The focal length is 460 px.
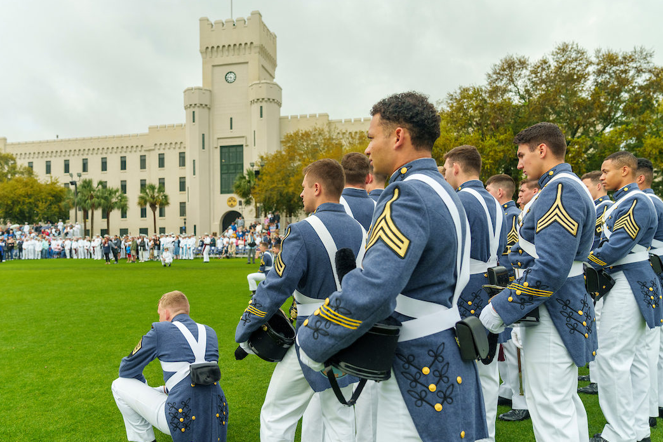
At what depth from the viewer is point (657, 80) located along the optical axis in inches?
1005

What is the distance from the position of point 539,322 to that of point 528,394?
493 mm

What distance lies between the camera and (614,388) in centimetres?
393

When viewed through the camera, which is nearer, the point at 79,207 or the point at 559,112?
the point at 559,112

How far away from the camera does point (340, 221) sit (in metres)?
3.09

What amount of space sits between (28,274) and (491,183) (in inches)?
831

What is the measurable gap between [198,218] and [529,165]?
57.6 meters

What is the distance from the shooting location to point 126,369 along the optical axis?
393 cm

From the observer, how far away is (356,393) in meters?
2.23

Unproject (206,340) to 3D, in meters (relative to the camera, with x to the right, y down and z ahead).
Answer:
(-1.10, 1.05, 3.99)

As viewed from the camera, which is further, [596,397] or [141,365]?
[596,397]

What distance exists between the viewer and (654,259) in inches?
180

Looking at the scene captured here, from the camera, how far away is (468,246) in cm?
210

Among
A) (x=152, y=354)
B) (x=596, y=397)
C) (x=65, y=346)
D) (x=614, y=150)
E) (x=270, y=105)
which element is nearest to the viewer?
(x=152, y=354)

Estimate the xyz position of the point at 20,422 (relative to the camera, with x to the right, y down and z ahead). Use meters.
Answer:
(-3.10, 2.01, 4.46)

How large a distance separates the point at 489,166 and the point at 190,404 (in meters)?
24.6

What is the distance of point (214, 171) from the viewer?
194 feet

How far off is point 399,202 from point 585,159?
2800 centimetres

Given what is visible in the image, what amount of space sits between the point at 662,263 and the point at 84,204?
62.4 metres

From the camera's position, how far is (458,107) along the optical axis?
1097 inches

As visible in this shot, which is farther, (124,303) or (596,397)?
(124,303)

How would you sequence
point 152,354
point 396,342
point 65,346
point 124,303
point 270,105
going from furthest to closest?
1. point 270,105
2. point 124,303
3. point 65,346
4. point 152,354
5. point 396,342

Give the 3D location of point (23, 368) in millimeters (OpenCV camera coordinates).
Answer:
(-4263, 2040, 6190)
